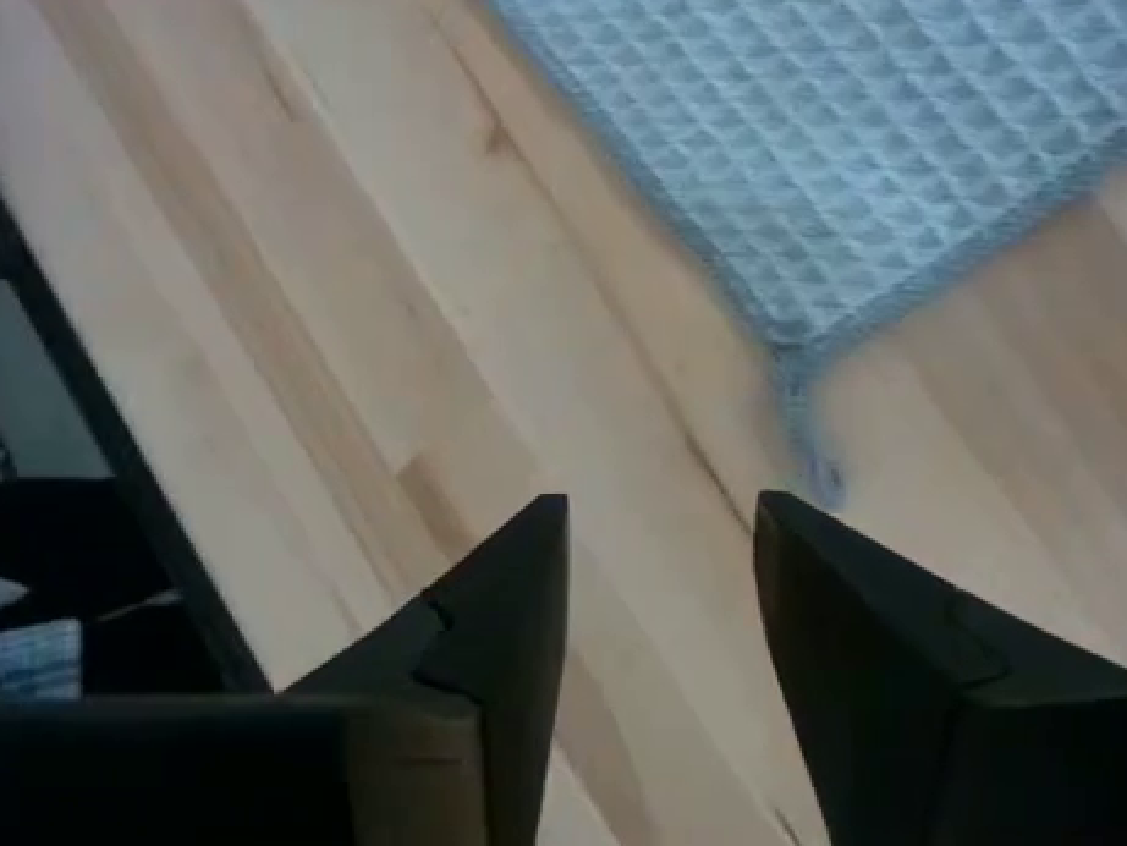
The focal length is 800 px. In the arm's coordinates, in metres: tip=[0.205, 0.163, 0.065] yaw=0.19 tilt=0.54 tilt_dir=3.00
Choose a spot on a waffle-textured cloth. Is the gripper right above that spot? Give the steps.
Waffle-textured cloth: pixel (854, 113)
Where the gripper would land: (815, 432)
Offset right in the image ≈ 0.004 m
Offset up in the image ≈ 0.064 m
Image right, in the arm's axes = (cos(yaw), sin(yaw)) = (cos(0.19), sin(0.19)) = (0.982, 0.189)
Image up, in the arm's axes = (-sin(yaw), cos(yaw)) = (-0.189, 0.982)
Move = offset right × image right + offset up × image up = 0.004 × (0.982, 0.189) + 0.064 × (-0.189, 0.982) = (-0.008, 0.064) m
Goal = tip + move = (0.205, 0.163) + (-0.008, 0.064) = (0.197, 0.227) m
Length of the move = √((-0.008)² + 0.064²) = 0.064 m
Lined up (within 0.02 m)? 0.064 ≥ 0.02, so no
